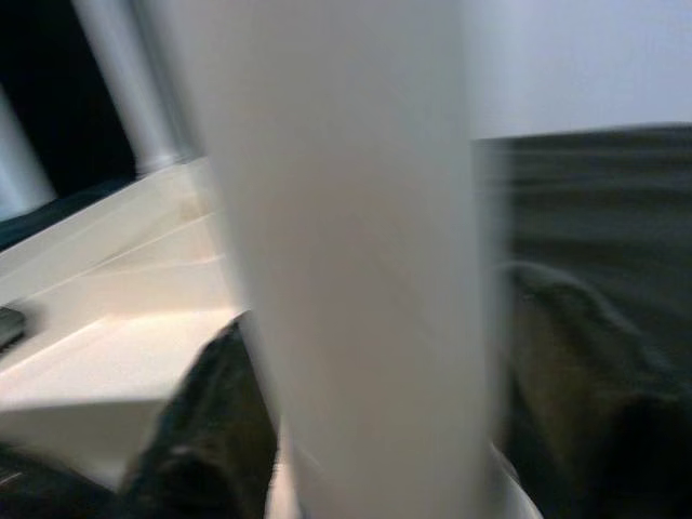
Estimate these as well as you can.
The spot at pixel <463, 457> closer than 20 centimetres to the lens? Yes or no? yes
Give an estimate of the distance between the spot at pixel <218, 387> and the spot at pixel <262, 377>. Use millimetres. Roughly 7 millimetres in a straight line.
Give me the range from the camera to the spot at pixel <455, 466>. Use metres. Somewhere near 0.069 metres.
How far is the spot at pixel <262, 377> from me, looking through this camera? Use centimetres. Roughly 7.0 centimetres from the viewpoint.
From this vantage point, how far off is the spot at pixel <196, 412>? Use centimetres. Approximately 6.4 centimetres.
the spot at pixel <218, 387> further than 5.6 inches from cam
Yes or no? no
